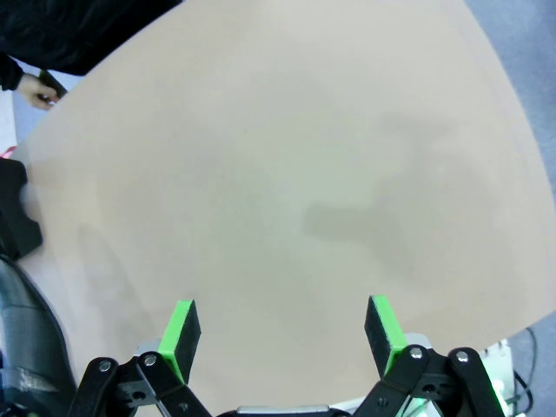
Relative to the camera, pixel column 507, row 48 sits at a depth of 98 centimeters.
The range from the camera to pixel column 182, row 105 is 37 centimeters.
The depth of pixel column 285, row 134 is 35 centimeters.
The distance between the lens and pixel column 317, row 210 is 35 centimeters.
